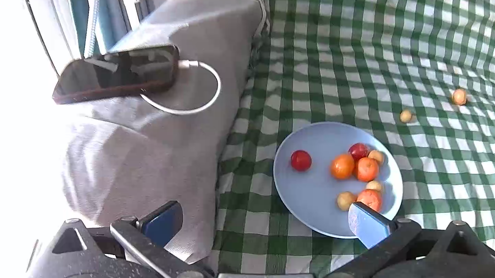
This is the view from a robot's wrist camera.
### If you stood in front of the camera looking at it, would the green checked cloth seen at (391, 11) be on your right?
No.

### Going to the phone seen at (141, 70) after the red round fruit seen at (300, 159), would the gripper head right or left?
Left.

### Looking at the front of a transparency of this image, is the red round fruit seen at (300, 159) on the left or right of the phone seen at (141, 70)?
Right.

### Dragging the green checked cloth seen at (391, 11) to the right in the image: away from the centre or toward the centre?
Away from the centre.

